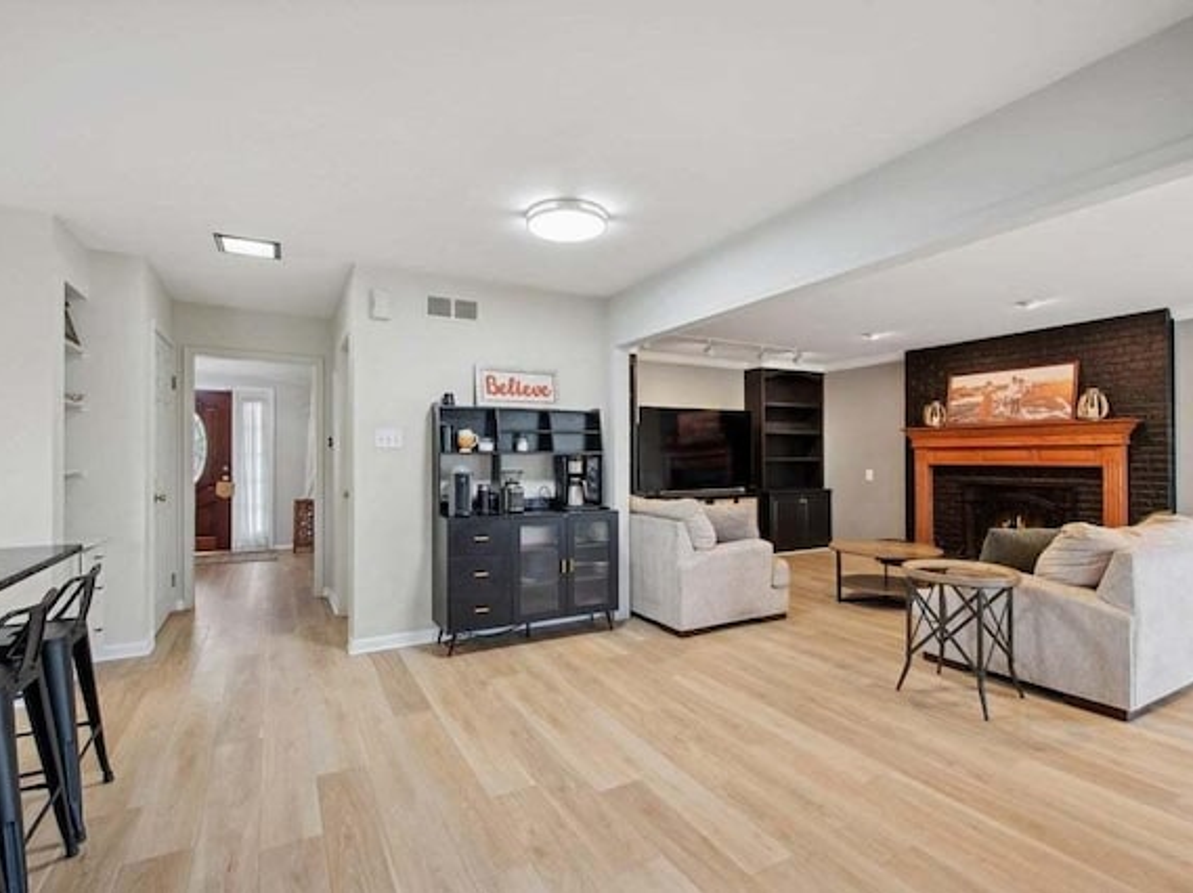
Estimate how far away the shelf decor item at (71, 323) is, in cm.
350.4
